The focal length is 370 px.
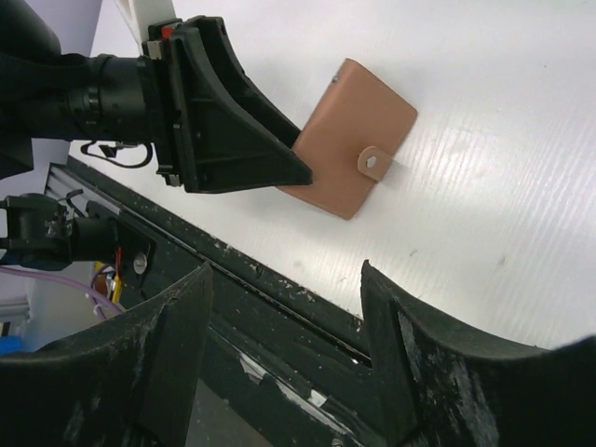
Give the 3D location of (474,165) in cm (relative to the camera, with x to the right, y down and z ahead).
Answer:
(12.6, -4.4, 26.3)

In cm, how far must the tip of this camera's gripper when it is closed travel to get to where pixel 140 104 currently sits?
15.9

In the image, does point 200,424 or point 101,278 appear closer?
point 200,424

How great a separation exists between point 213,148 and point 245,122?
0.028m

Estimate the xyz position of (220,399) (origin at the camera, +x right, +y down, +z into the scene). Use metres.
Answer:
(-0.088, 0.191, 0.399)

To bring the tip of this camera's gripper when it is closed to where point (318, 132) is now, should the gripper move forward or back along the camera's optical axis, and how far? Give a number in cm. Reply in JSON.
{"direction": "forward", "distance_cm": 11.3}

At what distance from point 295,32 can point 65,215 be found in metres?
0.373

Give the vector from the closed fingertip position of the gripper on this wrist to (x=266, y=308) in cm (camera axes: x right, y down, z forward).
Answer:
(-2.8, 6.5, 22.4)

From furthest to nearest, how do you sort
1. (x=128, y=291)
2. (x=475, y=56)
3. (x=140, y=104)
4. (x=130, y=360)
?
1. (x=128, y=291)
2. (x=475, y=56)
3. (x=140, y=104)
4. (x=130, y=360)

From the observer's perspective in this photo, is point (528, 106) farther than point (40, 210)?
No

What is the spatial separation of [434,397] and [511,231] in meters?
0.216

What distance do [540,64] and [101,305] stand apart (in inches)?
23.87

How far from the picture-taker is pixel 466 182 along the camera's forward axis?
10.45 inches

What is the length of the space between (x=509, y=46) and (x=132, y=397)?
301 millimetres

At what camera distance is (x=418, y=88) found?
29.0 cm

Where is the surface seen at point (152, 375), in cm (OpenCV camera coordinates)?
(-3.6, 3.7, 8.9)

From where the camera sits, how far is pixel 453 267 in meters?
0.268

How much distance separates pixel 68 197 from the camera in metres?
0.565

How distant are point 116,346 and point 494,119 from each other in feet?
0.891

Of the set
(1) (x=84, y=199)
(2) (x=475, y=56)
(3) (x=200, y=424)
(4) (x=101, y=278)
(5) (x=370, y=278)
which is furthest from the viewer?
(1) (x=84, y=199)

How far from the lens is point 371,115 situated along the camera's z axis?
0.272m

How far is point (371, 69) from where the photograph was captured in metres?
0.315

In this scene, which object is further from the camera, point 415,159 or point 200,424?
point 200,424

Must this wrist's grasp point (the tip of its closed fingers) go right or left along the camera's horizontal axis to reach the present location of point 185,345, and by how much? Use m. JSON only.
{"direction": "left", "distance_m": 0.030}

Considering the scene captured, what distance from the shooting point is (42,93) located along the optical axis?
0.231 metres

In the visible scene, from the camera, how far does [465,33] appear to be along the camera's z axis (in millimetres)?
271

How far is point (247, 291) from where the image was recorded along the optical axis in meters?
0.390
